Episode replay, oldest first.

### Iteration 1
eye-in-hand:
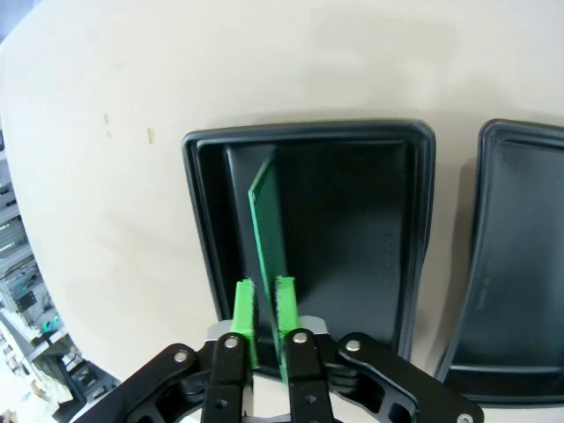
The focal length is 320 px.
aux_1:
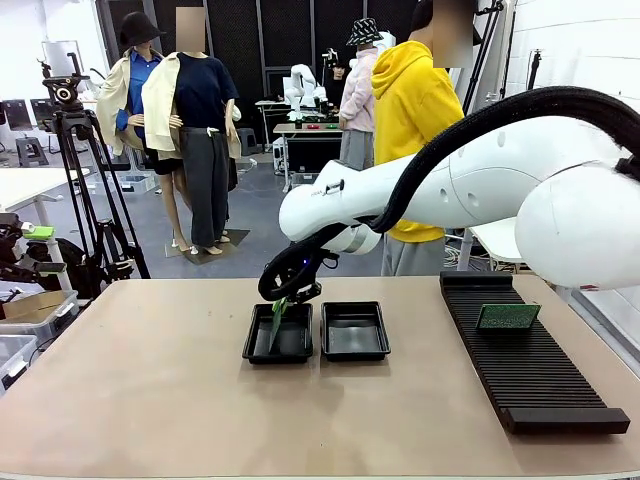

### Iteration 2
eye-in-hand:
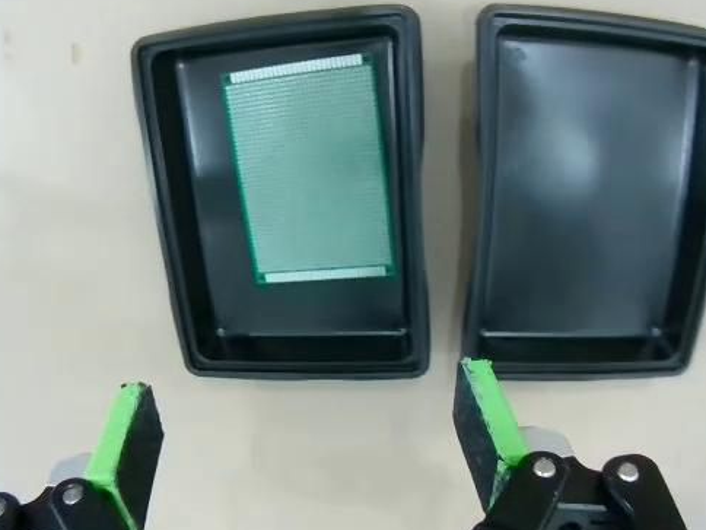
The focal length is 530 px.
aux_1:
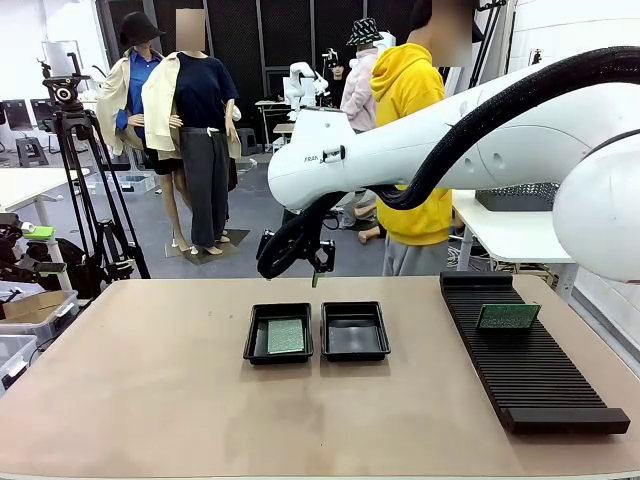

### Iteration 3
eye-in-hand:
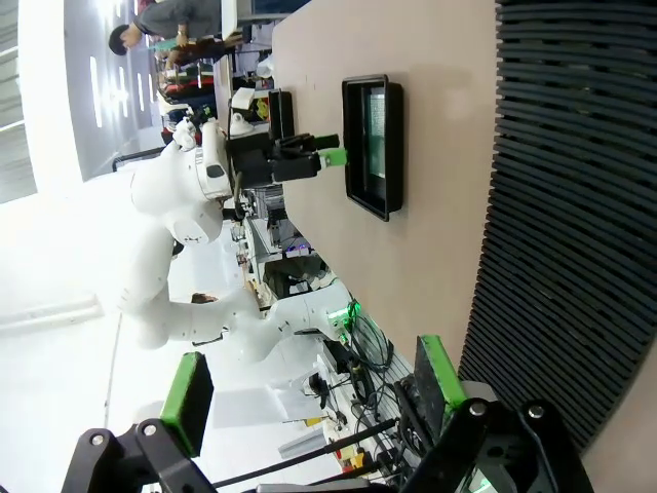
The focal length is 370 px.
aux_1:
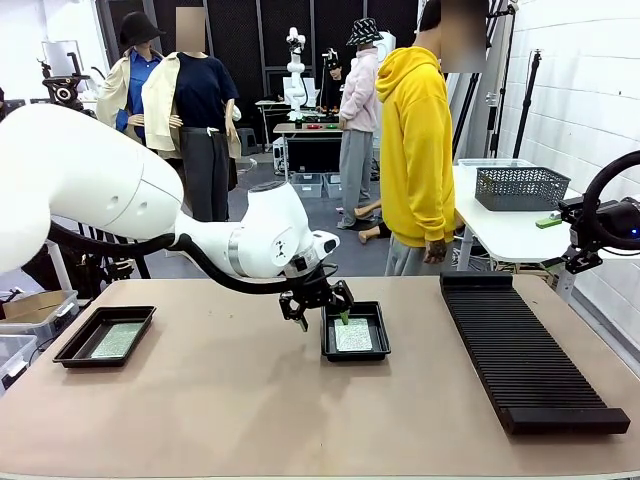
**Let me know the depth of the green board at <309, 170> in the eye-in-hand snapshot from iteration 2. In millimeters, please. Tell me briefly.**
Close to 273 mm.

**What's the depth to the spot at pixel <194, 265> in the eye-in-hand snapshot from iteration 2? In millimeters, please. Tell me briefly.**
Somewhere near 285 mm.

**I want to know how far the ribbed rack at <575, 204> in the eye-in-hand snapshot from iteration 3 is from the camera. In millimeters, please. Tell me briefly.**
About 225 mm.

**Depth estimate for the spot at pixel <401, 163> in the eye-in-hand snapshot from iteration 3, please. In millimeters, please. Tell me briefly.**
Estimated at 464 mm.

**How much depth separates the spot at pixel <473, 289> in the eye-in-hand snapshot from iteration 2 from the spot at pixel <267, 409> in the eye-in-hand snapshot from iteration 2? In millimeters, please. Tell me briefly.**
by 77 mm

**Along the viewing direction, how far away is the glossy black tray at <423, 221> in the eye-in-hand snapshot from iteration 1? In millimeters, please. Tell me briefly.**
Maybe 146 mm.

